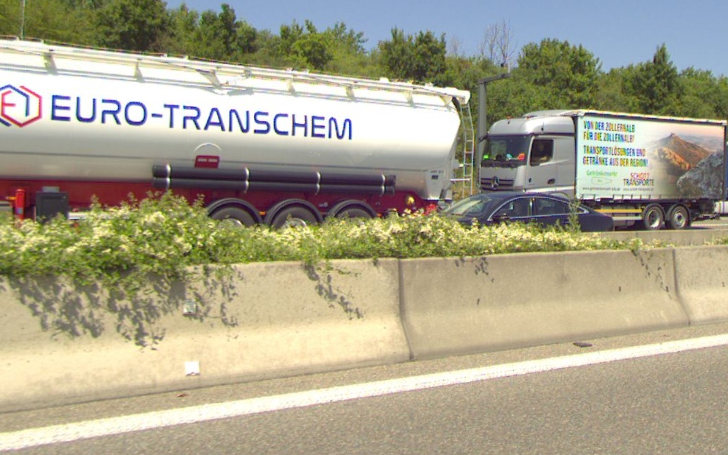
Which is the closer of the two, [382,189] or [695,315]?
[695,315]

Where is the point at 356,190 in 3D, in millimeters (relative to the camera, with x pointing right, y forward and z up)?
(-152, 15940, 778)

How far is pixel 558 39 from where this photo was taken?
5413 cm

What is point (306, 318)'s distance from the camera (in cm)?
585

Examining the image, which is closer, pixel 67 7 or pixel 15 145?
pixel 15 145

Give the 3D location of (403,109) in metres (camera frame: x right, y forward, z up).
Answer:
(0.88, 15.82, 2.49)

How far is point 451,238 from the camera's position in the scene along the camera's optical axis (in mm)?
6656

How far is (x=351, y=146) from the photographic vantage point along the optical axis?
50.0 ft

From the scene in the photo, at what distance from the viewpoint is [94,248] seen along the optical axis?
5.15 m

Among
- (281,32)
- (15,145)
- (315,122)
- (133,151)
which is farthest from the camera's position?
(281,32)

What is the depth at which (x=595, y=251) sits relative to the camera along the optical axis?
24.3 ft

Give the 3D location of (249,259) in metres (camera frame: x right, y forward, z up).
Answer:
(-0.89, 5.74, -0.23)

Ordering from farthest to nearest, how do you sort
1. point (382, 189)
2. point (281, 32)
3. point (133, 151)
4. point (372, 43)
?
point (372, 43) → point (281, 32) → point (382, 189) → point (133, 151)

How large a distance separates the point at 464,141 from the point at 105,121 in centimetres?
769

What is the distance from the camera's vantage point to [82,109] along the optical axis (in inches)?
505

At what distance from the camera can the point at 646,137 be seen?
24.5m

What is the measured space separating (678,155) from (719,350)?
68.5 feet

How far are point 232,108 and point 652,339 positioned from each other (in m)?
9.51

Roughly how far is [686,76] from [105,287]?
73252mm

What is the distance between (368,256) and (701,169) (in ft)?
76.6

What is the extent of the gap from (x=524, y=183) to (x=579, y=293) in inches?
618

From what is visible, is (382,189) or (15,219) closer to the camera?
(15,219)

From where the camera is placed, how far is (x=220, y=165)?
1414cm
